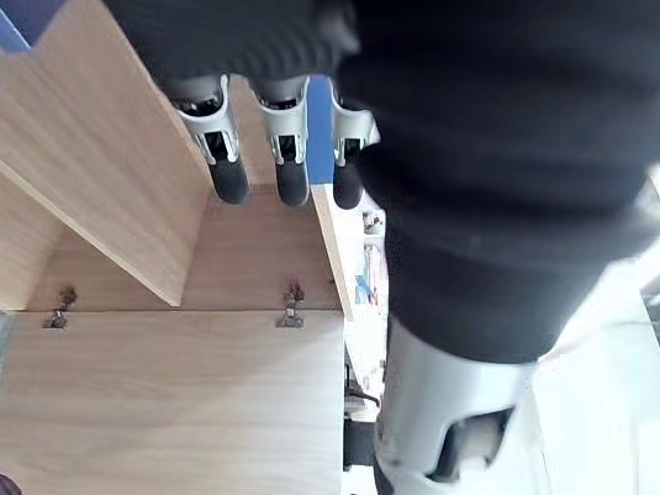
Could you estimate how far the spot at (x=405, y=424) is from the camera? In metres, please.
0.113 m
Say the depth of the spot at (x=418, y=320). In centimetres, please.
7.2 cm
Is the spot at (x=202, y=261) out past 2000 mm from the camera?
no
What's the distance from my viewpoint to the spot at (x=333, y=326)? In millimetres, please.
745 mm
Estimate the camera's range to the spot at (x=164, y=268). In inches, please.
27.0 in
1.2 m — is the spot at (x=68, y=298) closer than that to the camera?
yes
